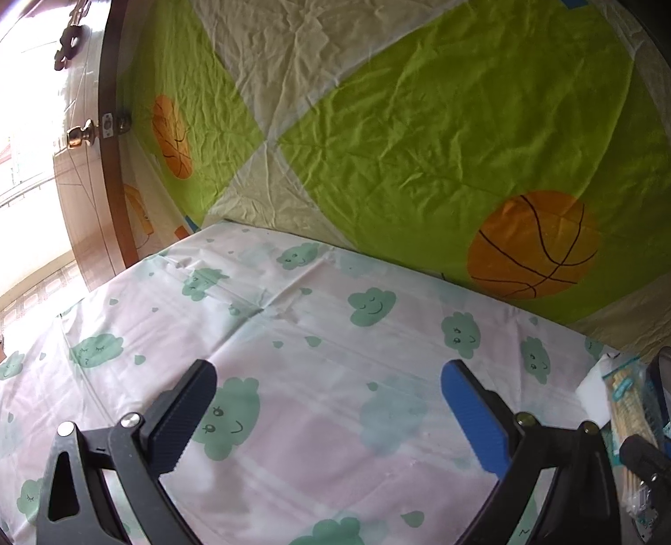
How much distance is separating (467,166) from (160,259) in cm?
37.5

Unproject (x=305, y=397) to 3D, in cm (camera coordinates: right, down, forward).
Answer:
(-2.1, 8.7, 17.4)

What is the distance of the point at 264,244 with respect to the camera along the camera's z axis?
0.365 metres

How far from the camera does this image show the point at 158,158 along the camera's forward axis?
430 mm

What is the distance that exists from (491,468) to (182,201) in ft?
1.889

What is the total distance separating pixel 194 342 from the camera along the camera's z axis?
0.669 ft

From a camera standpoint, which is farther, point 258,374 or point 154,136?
point 154,136

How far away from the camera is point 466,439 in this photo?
147 millimetres

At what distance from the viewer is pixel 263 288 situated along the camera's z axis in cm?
27.8

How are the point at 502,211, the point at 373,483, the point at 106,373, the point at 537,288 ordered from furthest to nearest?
the point at 537,288 → the point at 502,211 → the point at 106,373 → the point at 373,483

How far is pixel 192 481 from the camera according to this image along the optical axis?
0.106 meters

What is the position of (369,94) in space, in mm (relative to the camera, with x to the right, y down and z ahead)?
(33, -170, 215)

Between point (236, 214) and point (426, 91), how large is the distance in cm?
32.8

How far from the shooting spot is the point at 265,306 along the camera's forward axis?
253 mm

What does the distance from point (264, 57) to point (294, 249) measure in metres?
0.252

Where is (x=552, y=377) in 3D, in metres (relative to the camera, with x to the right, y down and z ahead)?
(0.221, 0.102, 0.192)

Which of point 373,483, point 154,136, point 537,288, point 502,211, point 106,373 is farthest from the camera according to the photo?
point 154,136

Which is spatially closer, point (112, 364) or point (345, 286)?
point (112, 364)

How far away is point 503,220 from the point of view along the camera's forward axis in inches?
8.71

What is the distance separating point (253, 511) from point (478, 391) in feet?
0.433

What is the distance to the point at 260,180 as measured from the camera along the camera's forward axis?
1.086ft

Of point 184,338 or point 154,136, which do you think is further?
point 154,136

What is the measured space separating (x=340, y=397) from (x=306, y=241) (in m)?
0.237
